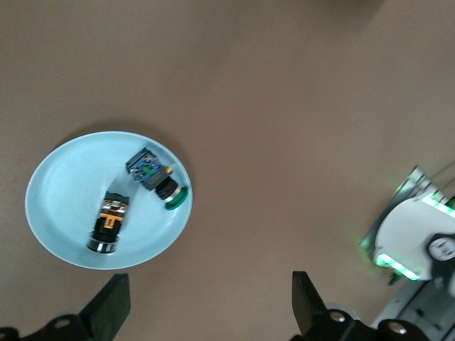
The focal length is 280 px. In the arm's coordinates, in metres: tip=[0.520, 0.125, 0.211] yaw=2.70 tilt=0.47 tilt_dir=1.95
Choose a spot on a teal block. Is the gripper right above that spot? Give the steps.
Teal block: at (156, 177)
Where the gripper would land: (165, 168)
Gap right in the image ≈ -0.013 m
Gap up in the image ≈ -0.008 m
Image right, in the arm's axes = (cos(yaw), sin(yaw)) = (cos(2.70), sin(2.70)) = (-0.904, 0.427)
Image up, in the arm's axes = (-sin(yaw), cos(yaw)) = (-0.427, -0.904)
Move = gap right × image right + gap up × image up = -0.013 × (-0.904, 0.427) + (-0.008) × (-0.427, -0.904) = (0.015, 0.002) m
Target = tip + move = (0.520, 0.125) + (0.015, 0.002) = (0.535, 0.127) m
Distance to move = √(0.015² + 0.002²) = 0.015 m
Lined up (within 0.02 m)? 0.015 < 0.02, so yes
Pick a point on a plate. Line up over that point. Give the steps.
Plate: at (65, 187)
Where the gripper would land: (165, 168)
Gap right in the image ≈ -0.115 m
Gap up in the image ≈ -0.016 m
Image right, in the arm's axes = (cos(yaw), sin(yaw)) = (cos(2.70), sin(2.70)) = (-0.904, 0.427)
Image up, in the arm's axes = (-sin(yaw), cos(yaw)) = (-0.427, -0.904)
Move = gap right × image right + gap up × image up = -0.115 × (-0.904, 0.427) + (-0.016) × (-0.427, -0.904) = (0.111, -0.035) m
Target = tip + move = (0.520, 0.125) + (0.111, -0.035) = (0.631, 0.090) m
Distance to move = √(0.111² + (-0.035)²) = 0.116 m
Lined up before the move (within 0.02 m)? 0.116 ≥ 0.02, so no
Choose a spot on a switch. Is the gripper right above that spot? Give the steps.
Switch: at (109, 222)
Where the gripper would land: (165, 168)
Gap right in the image ≈ -0.074 m
Gap up in the image ≈ -0.058 m
Image right, in the arm's axes = (cos(yaw), sin(yaw)) = (cos(2.70), sin(2.70)) = (-0.904, 0.427)
Image up, in the arm's axes = (-sin(yaw), cos(yaw)) = (-0.427, -0.904)
Move = gap right × image right + gap up × image up = -0.074 × (-0.904, 0.427) + (-0.058) × (-0.427, -0.904) = (0.092, 0.021) m
Target = tip + move = (0.520, 0.125) + (0.092, 0.021) = (0.612, 0.146) m
Distance to move = √(0.092² + 0.021²) = 0.094 m
Lined up (within 0.02 m)? 0.094 ≥ 0.02, so no
